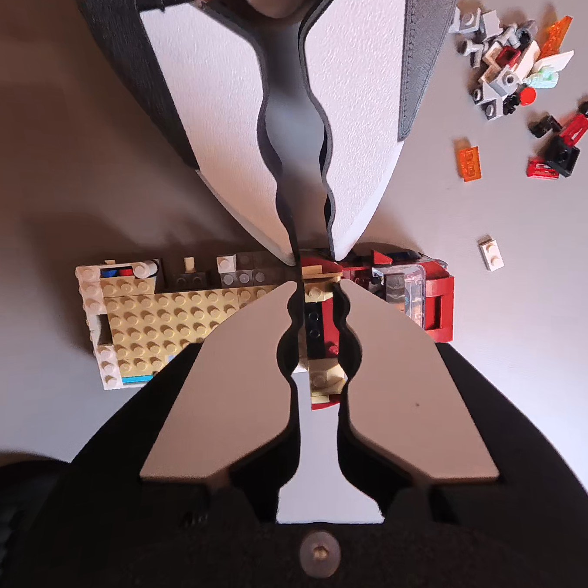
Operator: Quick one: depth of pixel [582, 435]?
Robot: About 21.5 centimetres
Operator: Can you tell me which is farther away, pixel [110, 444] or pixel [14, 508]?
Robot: Pixel [14, 508]
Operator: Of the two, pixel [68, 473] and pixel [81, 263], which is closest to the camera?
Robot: Pixel [68, 473]
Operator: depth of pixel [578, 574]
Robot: About 4.6 centimetres
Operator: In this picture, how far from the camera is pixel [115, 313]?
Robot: About 18.0 centimetres
